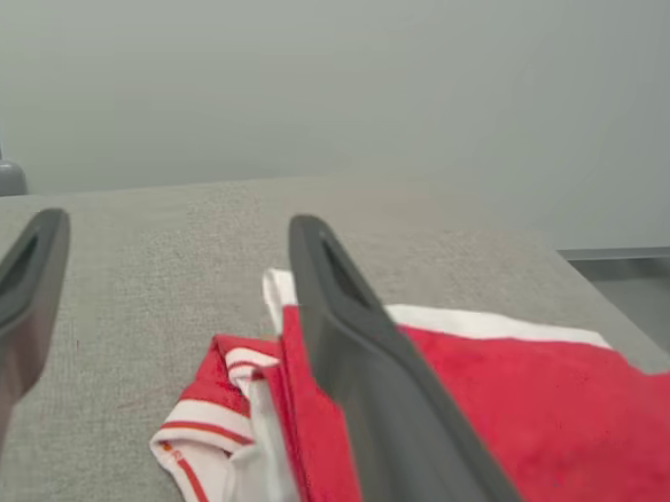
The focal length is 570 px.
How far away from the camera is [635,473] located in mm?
218

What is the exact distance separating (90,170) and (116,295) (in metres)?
0.425

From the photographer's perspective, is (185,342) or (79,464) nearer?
(79,464)

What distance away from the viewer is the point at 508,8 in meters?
0.695

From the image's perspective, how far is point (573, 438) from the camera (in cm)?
22.2

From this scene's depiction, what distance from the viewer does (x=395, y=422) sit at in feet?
0.246

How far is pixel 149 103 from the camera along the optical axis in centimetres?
61.7

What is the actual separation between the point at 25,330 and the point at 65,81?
0.593 meters

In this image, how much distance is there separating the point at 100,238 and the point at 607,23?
0.683m

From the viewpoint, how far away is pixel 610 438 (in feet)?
0.738

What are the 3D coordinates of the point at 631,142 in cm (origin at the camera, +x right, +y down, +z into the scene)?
(39.1, -15.1, 87.2)

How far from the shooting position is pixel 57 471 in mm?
199

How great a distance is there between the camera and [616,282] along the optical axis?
39.22 inches

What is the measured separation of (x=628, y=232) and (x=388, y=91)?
47.5 centimetres

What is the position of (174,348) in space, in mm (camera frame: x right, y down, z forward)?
(-73, 46, 257)

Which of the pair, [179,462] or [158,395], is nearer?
[179,462]

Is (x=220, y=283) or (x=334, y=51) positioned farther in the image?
(x=334, y=51)

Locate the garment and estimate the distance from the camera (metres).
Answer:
(554,468), 0.214 metres
